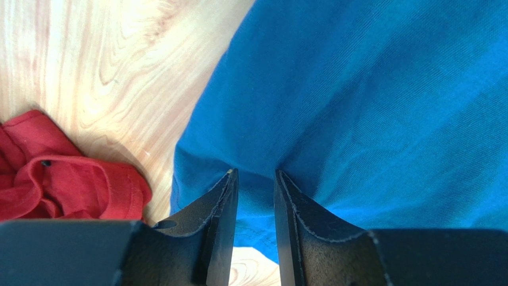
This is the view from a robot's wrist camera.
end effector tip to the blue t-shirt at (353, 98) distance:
6.8 cm.
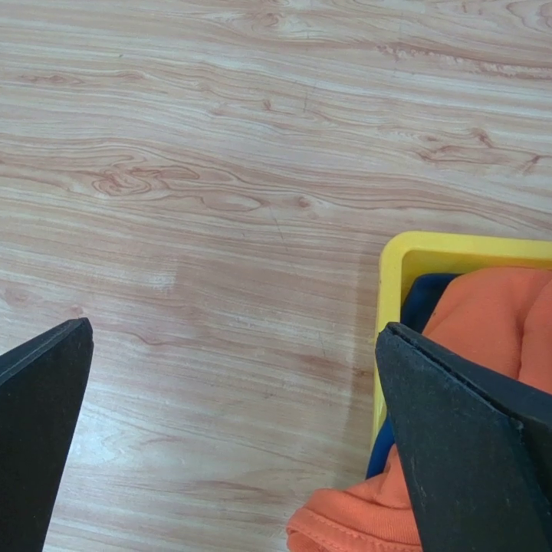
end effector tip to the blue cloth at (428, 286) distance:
19.1 cm.
